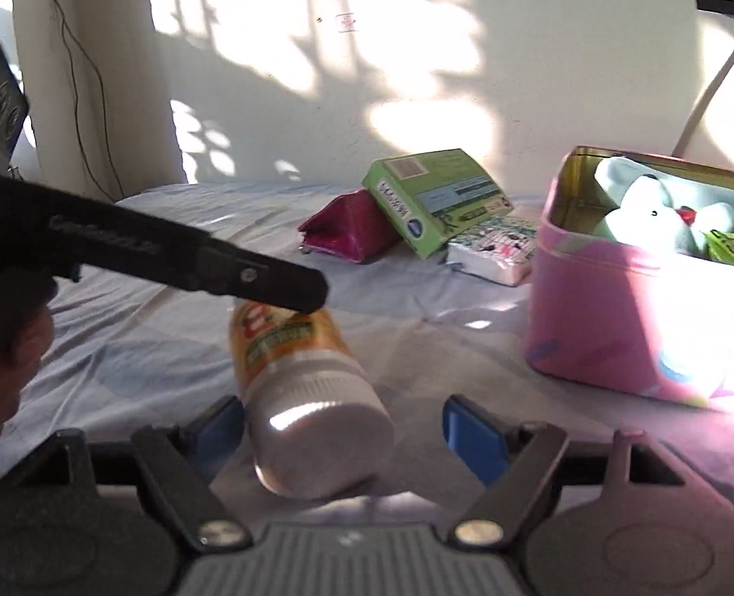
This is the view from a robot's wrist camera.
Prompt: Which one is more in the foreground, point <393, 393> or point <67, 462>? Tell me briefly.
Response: point <67, 462>

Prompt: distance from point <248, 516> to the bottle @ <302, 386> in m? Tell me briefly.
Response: Straight line: 0.064 metres.

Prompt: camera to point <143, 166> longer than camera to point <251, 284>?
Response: Yes

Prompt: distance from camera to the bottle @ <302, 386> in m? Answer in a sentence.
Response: It's about 0.126 metres away.

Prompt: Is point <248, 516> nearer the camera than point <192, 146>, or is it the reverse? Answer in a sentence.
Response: Point <248, 516> is in front.

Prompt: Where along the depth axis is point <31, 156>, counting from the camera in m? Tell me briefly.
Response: Depth: 0.602 metres.

